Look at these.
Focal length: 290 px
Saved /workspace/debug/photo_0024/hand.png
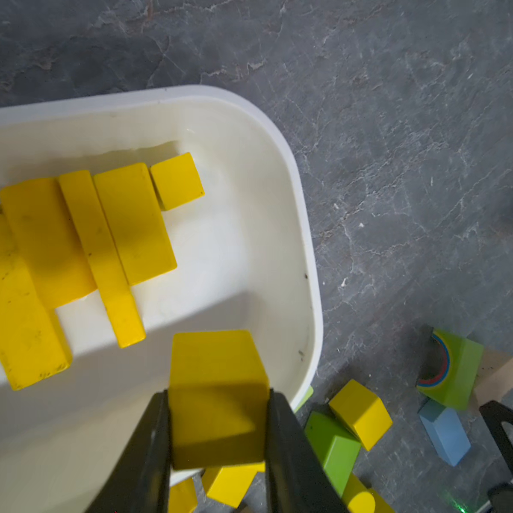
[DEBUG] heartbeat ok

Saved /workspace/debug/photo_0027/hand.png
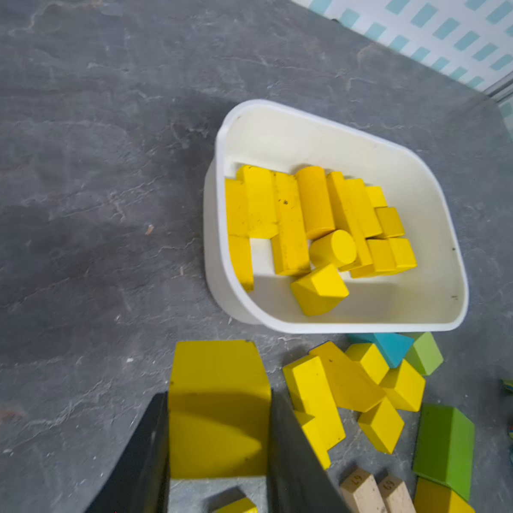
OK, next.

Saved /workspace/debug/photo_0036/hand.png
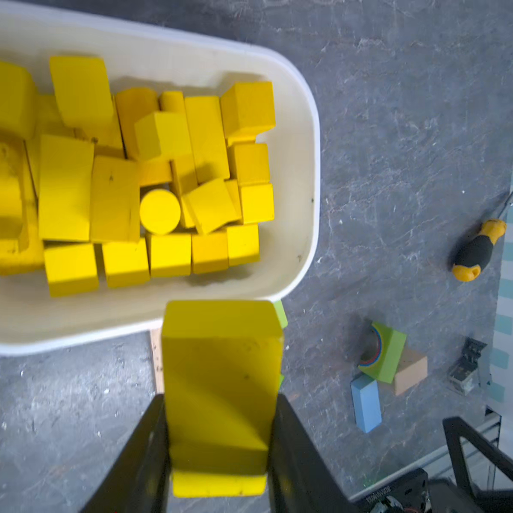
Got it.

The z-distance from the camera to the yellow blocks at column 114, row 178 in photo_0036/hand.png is 18.8 cm.
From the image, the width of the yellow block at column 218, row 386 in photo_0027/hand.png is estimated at 2.9 cm.
